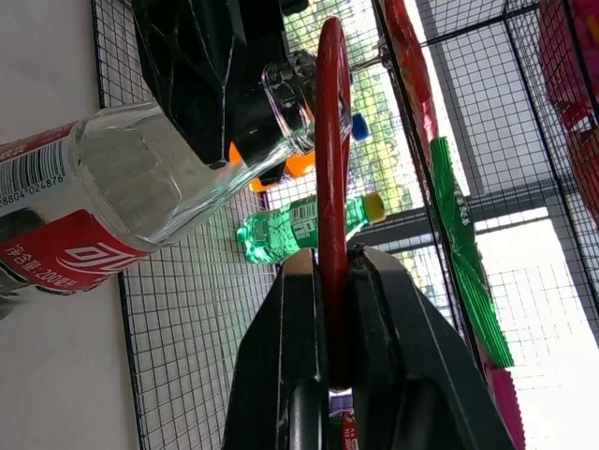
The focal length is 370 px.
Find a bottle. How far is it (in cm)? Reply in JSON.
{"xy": [103, 189], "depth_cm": 11.4}
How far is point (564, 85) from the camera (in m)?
0.33
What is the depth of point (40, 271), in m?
0.13
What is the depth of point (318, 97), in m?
0.08
